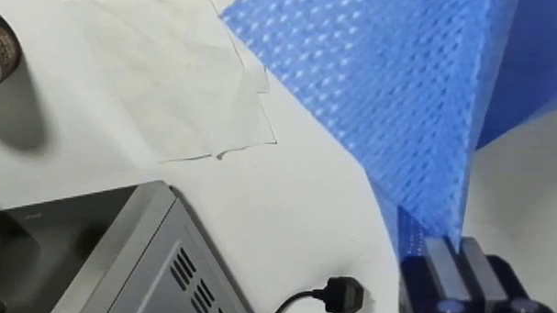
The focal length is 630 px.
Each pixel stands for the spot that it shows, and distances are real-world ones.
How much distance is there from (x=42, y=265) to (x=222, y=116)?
0.245 meters

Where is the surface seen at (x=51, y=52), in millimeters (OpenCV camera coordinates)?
(-230, -105, 675)

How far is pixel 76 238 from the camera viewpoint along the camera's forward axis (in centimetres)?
69.4

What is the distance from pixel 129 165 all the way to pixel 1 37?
184mm

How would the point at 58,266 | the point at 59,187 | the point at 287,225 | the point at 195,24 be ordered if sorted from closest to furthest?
the point at 195,24 < the point at 58,266 < the point at 287,225 < the point at 59,187

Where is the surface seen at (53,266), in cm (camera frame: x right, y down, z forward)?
(-23.1, 11.5, 66.4)

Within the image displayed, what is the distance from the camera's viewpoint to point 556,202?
2.039 feet

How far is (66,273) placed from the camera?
64.4 cm

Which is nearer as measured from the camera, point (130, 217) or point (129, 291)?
point (129, 291)

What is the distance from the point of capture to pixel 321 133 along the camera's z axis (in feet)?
2.123

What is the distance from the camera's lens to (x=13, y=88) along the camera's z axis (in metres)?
0.717

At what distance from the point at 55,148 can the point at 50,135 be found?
0.018 m

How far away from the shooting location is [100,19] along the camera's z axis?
638mm

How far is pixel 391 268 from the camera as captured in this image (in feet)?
2.402

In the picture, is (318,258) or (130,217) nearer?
(130,217)

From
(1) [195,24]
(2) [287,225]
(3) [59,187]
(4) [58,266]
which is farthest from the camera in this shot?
(3) [59,187]

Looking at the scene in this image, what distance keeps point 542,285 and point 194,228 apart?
408 mm

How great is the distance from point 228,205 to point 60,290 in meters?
0.207

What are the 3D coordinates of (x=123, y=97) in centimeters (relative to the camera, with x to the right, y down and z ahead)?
(-16.2, -6.1, 68.6)

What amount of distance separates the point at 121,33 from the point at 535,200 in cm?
44.8

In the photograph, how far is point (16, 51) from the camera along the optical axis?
68.3 centimetres

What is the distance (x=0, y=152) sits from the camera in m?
0.783

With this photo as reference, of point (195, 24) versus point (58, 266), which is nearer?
point (195, 24)
